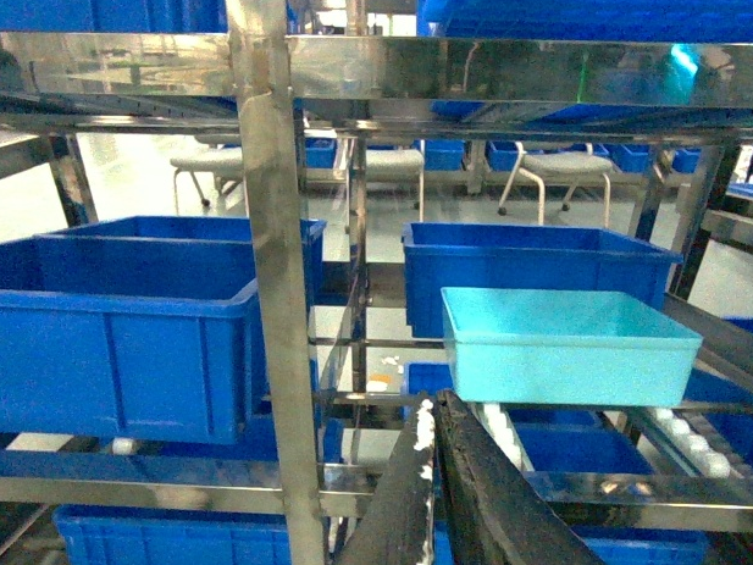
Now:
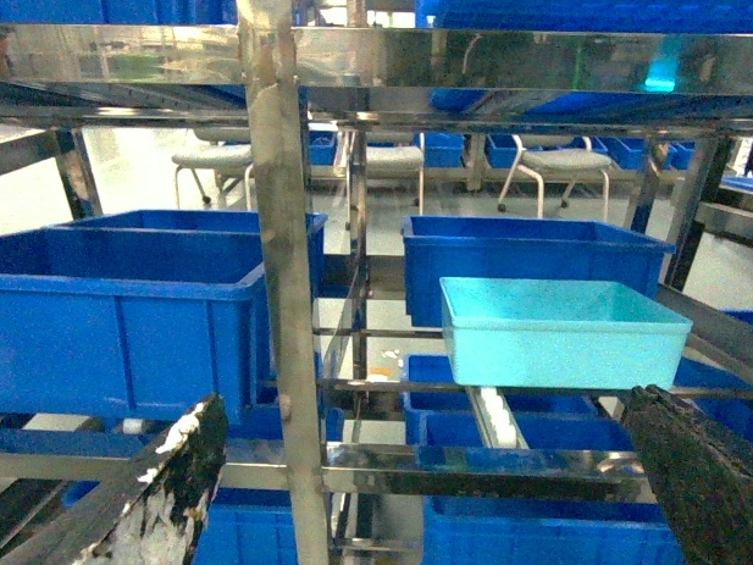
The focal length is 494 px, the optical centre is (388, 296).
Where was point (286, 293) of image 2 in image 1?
[280, 307]
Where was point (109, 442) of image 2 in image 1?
[97, 464]
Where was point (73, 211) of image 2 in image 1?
[68, 217]
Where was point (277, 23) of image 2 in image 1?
[271, 29]
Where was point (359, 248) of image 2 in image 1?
[358, 255]
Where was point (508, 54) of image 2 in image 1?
[515, 64]
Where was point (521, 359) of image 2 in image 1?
[525, 374]
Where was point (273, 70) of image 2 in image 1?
[267, 79]
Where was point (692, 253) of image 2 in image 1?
[698, 260]
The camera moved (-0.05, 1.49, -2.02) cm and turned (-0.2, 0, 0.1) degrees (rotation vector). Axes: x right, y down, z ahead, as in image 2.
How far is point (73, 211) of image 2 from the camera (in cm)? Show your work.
Match in image 1: (68, 217)
Lens distortion: small
Without the rotation = (68, 217) rotated by (0.2, 0, -0.1) degrees = (68, 216)
Parallax in x = 68 - 73 = -5 px, too small to triangulate
Depth by eye ≈ 119.7 cm
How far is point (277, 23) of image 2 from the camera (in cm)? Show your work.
Match in image 1: (271, 29)
Lens distortion: small
Without the rotation = (271, 29) rotated by (0.2, 0, -0.1) degrees = (270, 27)
Parallax in x = 270 - 277 = -7 px, too small to triangulate
Depth by eye ≈ 32.5 cm
